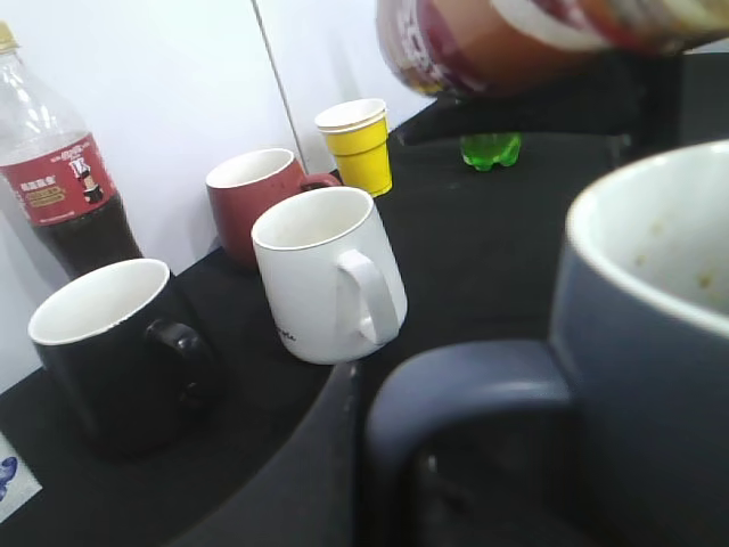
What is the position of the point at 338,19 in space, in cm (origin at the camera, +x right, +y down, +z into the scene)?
(-3.0, -27.2, 65.5)

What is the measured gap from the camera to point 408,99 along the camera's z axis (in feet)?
2.528

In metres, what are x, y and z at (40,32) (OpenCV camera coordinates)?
(-0.239, -0.164, 0.417)

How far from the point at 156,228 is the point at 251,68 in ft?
0.621

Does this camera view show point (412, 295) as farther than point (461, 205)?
No

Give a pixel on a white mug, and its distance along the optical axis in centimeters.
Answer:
(325,274), 32.8 centimeters

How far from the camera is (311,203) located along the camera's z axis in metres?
0.390

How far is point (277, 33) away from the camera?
23.16 inches

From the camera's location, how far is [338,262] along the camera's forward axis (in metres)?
0.324

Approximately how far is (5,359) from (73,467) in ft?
0.464

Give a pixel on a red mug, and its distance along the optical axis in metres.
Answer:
[256,199], 0.454 metres

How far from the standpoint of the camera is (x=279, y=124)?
602 mm

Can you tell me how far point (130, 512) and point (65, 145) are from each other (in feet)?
0.778

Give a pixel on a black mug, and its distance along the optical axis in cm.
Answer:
(108, 348), 29.9 cm

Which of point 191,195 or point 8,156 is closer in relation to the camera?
point 8,156

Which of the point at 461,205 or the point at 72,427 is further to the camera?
the point at 461,205

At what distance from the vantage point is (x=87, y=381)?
11.99 inches

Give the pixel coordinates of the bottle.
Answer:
(513, 40)

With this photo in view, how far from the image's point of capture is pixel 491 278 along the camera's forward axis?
1.287 ft

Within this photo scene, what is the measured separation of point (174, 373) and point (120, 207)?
15.6cm

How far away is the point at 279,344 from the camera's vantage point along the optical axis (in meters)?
0.386
